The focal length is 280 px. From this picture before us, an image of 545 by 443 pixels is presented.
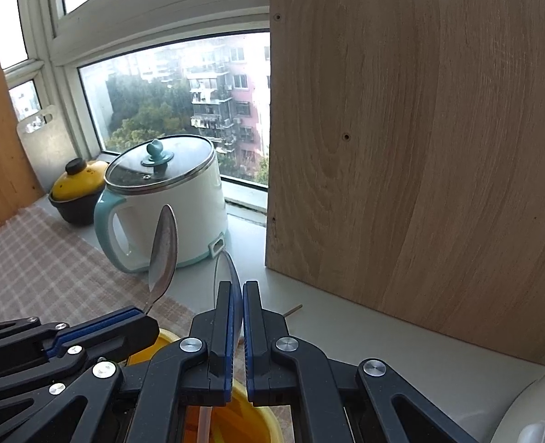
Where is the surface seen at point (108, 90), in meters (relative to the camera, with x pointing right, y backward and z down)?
(-0.409, -0.571, -0.338)

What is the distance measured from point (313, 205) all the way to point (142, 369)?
0.275 meters

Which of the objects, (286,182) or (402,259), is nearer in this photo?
(402,259)

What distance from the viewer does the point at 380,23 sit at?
0.638ft

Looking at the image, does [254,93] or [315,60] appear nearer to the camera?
[315,60]

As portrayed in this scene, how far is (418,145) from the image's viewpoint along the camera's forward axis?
0.764 feet

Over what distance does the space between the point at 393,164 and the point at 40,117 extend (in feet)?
2.758

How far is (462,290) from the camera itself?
0.868 feet

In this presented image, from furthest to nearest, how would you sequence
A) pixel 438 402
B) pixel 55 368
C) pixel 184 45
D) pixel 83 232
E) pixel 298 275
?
pixel 83 232
pixel 184 45
pixel 298 275
pixel 438 402
pixel 55 368

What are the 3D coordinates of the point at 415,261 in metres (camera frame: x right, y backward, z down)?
(0.162, -0.285, 0.045)

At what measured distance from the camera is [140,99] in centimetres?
54.4

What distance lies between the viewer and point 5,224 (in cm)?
50.3

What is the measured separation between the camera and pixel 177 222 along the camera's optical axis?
0.357 m

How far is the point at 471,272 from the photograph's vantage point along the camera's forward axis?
25.1cm

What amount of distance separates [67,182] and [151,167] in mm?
264

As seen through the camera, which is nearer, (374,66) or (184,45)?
(374,66)

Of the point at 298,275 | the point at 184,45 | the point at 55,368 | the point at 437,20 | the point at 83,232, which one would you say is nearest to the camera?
the point at 55,368

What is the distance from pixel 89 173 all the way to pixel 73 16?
0.395 metres

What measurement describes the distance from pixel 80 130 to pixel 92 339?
2.610 ft

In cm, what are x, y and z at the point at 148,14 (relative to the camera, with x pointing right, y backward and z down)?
(-18.4, -32.3, -32.9)

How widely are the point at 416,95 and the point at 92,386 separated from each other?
286 mm

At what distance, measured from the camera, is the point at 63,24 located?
0.414 m

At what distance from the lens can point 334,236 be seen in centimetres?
32.6
